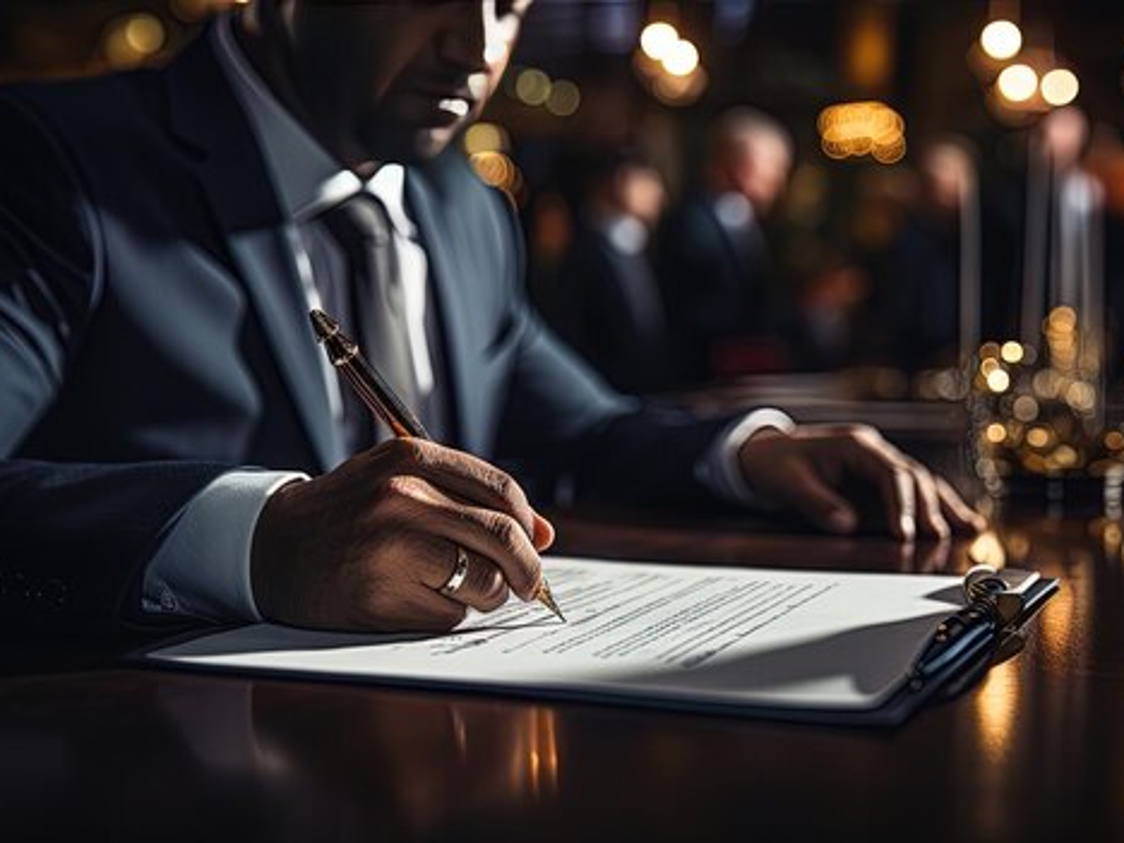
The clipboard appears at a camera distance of 87.5 cm.
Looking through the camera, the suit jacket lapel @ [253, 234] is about 125.3 cm away.
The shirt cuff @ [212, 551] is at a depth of 92.3 cm.
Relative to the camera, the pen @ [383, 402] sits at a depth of 97.7 cm.
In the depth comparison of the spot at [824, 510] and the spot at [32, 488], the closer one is the spot at [32, 488].
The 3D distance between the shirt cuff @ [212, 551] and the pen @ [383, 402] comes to 9.7 cm.
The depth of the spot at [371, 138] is 130.5 cm.
